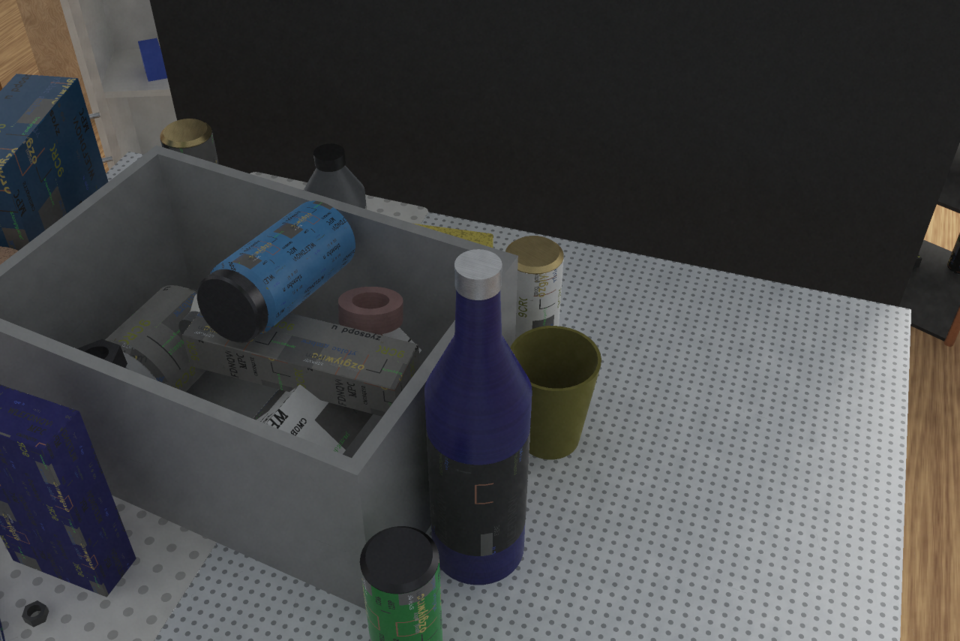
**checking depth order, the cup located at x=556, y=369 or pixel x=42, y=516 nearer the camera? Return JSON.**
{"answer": "pixel x=42, y=516"}

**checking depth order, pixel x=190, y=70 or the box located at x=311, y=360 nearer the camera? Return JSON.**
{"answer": "box located at x=311, y=360"}

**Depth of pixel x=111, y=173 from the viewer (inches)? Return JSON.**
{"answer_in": 49.2}

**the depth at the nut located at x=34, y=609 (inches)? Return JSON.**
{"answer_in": 31.6}

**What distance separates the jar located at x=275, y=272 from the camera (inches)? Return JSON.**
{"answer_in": 32.1}

